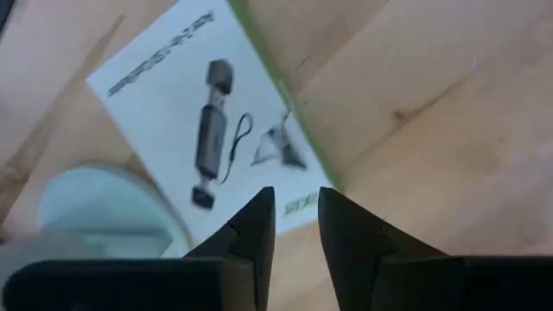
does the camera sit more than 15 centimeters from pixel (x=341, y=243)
Nope

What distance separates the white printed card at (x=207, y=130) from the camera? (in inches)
5.5

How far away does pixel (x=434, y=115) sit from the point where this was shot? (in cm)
12.4

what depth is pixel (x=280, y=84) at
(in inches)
5.2

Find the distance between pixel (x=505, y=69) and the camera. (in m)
0.113

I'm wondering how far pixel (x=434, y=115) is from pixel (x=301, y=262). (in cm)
10.5

